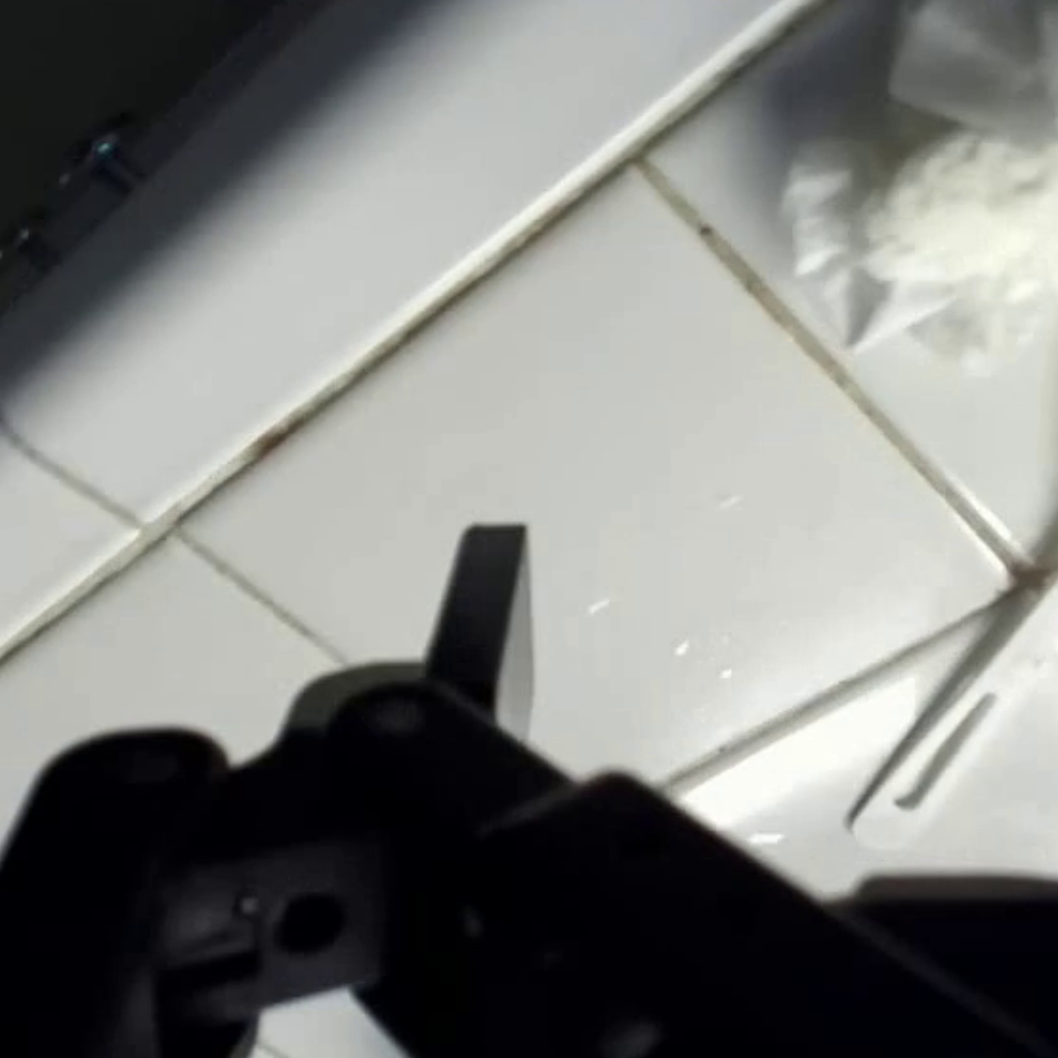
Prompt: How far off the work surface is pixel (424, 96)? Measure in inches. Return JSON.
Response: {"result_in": 0.0}

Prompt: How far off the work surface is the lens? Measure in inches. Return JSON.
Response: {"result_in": 7.5}

